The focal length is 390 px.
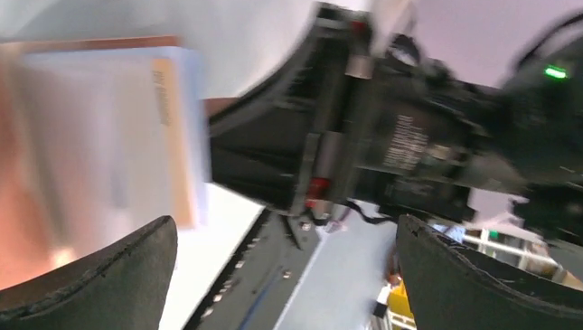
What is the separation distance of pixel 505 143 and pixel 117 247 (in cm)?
15.7

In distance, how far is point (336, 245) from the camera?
1.737 feet

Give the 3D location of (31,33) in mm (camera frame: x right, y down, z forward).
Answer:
(-111, -56, 164)

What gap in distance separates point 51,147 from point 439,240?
173 mm

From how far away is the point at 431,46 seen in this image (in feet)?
2.061

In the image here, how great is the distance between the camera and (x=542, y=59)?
0.150 m

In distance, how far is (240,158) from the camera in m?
0.212

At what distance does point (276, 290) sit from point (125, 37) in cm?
28.5

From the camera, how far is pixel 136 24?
206mm

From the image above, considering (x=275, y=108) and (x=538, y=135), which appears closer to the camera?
(x=538, y=135)

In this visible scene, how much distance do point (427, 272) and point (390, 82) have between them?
101 mm

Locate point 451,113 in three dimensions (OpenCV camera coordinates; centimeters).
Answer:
(7.7, -2.5, 18.8)

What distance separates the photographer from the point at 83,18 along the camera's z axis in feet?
0.598

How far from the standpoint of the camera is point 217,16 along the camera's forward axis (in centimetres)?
25.5

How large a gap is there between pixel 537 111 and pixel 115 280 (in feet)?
0.504

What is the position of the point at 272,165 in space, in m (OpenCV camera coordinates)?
(-0.010, 0.001, 0.209)

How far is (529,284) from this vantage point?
7.9 cm

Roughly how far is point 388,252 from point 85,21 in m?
0.727

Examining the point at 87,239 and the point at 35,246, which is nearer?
the point at 35,246

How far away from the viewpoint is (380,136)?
190mm

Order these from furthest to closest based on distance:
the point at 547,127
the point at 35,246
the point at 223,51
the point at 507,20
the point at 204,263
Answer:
1. the point at 507,20
2. the point at 204,263
3. the point at 223,51
4. the point at 35,246
5. the point at 547,127

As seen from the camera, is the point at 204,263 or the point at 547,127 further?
the point at 204,263

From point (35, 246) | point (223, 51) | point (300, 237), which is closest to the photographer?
point (35, 246)
